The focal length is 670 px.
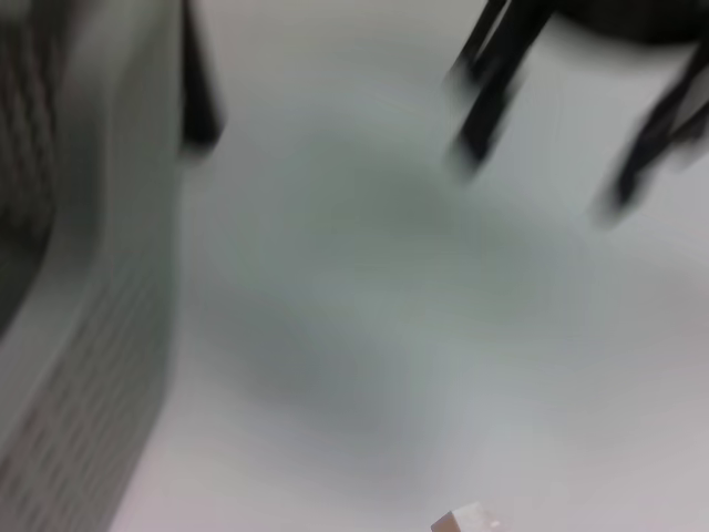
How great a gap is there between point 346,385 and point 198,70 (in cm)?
15.0

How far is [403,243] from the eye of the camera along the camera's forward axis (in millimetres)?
337

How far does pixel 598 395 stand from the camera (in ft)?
1.024

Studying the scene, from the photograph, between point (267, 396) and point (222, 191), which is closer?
point (267, 396)

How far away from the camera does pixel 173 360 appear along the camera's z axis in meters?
0.284

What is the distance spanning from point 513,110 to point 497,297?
0.431 feet

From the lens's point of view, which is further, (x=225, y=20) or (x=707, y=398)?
(x=225, y=20)

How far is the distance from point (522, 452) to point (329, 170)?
0.168m

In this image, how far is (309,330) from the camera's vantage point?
0.303 meters

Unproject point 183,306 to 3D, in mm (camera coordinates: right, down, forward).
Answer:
(-72, 16, 299)

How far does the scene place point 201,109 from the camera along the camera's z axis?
0.310m

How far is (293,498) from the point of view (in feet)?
0.868

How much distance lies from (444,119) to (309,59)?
8.6cm

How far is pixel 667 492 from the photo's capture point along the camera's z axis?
11.56 inches

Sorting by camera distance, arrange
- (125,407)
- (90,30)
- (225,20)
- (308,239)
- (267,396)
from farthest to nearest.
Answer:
1. (225,20)
2. (308,239)
3. (267,396)
4. (125,407)
5. (90,30)

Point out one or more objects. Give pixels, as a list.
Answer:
- small white block (470, 519)

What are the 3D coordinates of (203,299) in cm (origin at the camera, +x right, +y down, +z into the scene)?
(-6.4, 1.3, 30.2)

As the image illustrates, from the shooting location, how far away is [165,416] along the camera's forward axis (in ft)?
0.894
